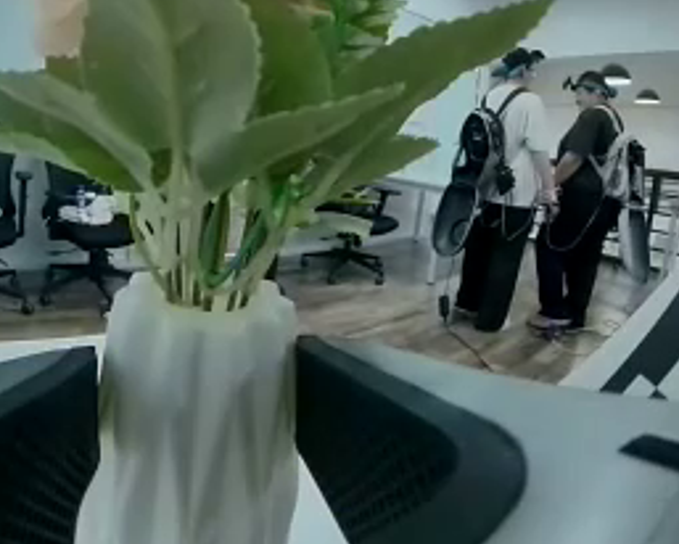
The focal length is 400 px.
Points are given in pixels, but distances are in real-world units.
Going straight from the point at (14, 262) to the point at (3, 244) covers 0.63 meters.
As for the point at (48, 175) and the point at (426, 318), the farther away is the point at (426, 318).
Of the point at (3, 244) and the point at (14, 262), the camera is farther from the point at (14, 262).
Along the viewing axis, the point at (463, 291) lies beyond the point at (1, 46) by 1.53 meters.
The point at (96, 257) sits 2.02 meters from the camera.
